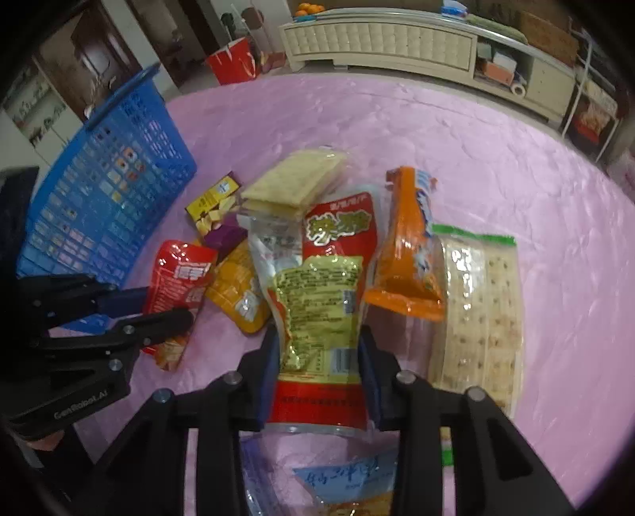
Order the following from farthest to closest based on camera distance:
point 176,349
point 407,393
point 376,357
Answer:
point 176,349, point 376,357, point 407,393

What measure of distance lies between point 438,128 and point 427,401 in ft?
0.700

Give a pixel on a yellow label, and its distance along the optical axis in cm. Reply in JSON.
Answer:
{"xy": [318, 286], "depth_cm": 13.4}

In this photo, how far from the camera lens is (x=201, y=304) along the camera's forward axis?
5.88 inches

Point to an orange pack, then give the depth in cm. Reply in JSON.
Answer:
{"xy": [409, 246], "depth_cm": 10.7}

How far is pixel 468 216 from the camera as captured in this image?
0.443 ft

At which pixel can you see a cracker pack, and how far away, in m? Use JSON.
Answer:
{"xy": [298, 183], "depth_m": 0.145}

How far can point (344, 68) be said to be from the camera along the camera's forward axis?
3.480 feet

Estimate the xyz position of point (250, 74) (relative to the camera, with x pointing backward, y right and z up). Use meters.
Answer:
(-1.206, -0.464, 1.328)

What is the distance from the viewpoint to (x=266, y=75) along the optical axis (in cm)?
128.9

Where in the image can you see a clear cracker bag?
(476, 310)

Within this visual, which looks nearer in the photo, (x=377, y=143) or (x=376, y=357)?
(x=376, y=357)

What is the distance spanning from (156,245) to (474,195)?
0.260m

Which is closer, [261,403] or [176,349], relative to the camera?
[261,403]

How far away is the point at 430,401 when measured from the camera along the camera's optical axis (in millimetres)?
64

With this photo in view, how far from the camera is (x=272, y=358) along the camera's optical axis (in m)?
0.101

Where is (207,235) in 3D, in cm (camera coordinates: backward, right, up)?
(-15.7, -7.8, 2.4)

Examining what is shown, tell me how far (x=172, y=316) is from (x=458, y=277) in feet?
0.563

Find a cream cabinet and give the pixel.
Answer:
(377, 40)

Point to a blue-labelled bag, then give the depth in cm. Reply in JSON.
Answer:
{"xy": [341, 476], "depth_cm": 9.3}

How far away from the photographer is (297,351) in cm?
12.5

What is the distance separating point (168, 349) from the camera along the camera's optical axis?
0.420ft

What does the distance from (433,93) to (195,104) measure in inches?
14.69
